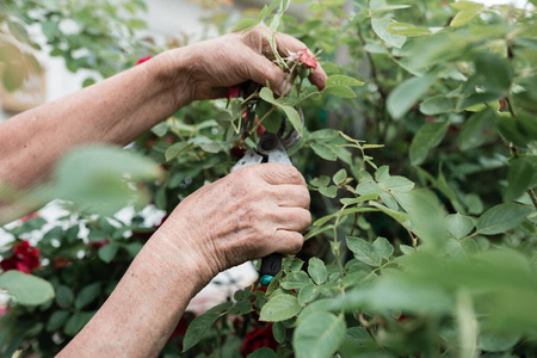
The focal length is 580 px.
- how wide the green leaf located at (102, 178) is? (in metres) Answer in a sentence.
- The physical width of the green leaf located at (102, 178) comes out to 0.034 m.
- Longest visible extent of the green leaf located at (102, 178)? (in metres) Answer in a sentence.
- The longest visible dimension of the green leaf located at (102, 178) is 0.054 m.
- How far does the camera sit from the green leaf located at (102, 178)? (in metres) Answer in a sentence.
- The camera depth at the green leaf located at (102, 178) is 0.289 m.
